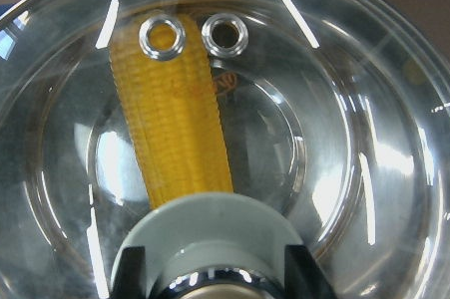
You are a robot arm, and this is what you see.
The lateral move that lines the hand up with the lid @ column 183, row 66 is 1.1 centimetres to the left.
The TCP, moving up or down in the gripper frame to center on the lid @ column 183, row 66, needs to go 6.9 centimetres up.
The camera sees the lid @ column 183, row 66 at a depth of 21.9 centimetres.
